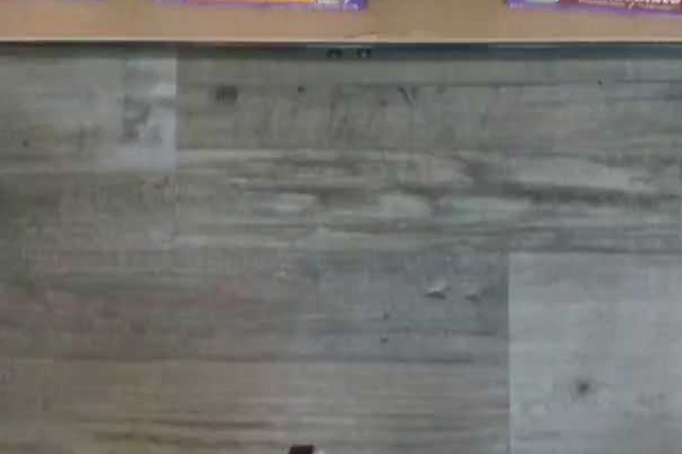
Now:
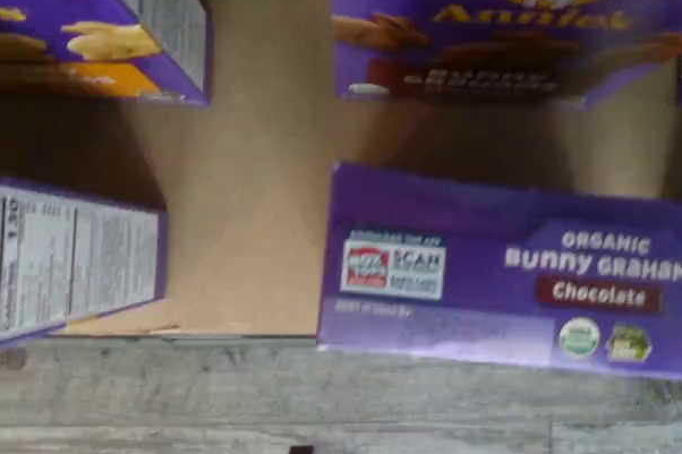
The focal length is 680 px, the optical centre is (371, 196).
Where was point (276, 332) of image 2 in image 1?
[457, 39]
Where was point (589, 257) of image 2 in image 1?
out of view
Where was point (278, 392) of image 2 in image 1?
[444, 123]
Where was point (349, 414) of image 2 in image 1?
[505, 142]
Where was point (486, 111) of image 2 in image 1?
out of view
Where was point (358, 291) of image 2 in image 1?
out of view
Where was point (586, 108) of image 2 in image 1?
out of view
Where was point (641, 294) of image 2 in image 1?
out of view
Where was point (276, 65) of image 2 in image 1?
out of view
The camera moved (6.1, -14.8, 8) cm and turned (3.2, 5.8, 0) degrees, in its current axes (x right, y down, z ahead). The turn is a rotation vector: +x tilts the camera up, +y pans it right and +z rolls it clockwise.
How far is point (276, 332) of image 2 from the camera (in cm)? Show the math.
Match in image 1: (457, 39)
Lens distortion: small
With the camera's turn undone = (457, 39) rotated by (-3.2, -5.8, 0) degrees = (387, 80)
Shift in y = 80 - 332 = -252 px
Pixels from centre = 80 - 196 = -116 px
Depth = (focal length · move down - pixels from centre · move ahead) / shift = (680 · (-14.8) - (-116) · 8) / (-252) = (-10064 - (-928)) / (-252) = -9136 / (-252) = 36.3 cm
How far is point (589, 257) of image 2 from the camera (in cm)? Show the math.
Match in image 1: out of view, so can't triangulate
Estimated depth ≈ 16.6 cm
